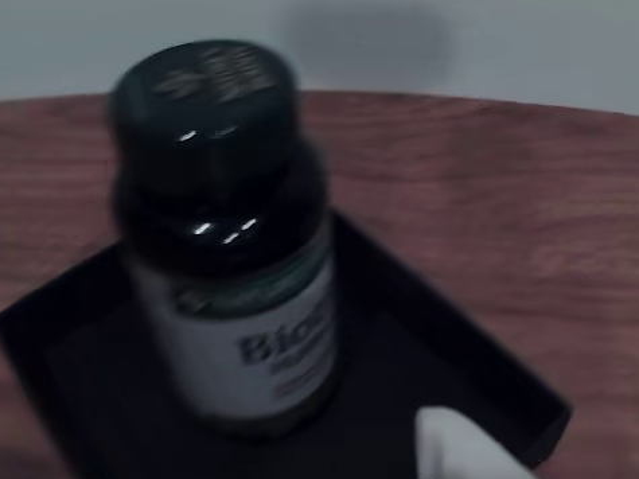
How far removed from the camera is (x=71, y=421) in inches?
9.78

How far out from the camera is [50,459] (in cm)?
24.2

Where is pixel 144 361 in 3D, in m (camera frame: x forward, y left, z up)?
(0.270, 0.081, -0.056)

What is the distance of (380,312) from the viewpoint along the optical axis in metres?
0.28

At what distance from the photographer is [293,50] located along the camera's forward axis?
405 millimetres

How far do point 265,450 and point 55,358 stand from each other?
11.4 cm

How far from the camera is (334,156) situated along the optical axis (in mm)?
369

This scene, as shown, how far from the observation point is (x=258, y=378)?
0.21 metres

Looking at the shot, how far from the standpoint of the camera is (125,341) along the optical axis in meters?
0.28

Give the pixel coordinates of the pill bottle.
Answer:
(233, 254)

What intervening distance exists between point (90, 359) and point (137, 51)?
0.804ft

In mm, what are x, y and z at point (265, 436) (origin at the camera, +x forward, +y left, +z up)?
(239, 22, -80)

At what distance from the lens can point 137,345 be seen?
0.28m

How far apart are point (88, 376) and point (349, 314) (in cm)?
12.6

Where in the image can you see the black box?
[479,376]
